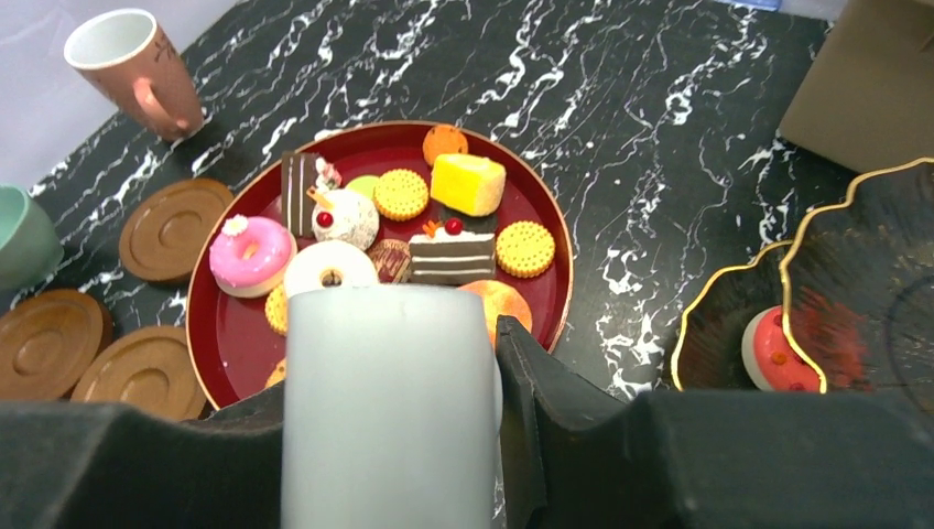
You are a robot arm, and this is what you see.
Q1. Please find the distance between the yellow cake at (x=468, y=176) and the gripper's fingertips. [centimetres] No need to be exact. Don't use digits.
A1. Twenty-four centimetres.

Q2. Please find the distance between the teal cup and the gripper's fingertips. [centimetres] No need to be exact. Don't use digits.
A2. Forty-three centimetres.

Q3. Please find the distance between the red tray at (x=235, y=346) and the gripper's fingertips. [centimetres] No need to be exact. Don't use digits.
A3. Twenty-nine centimetres.

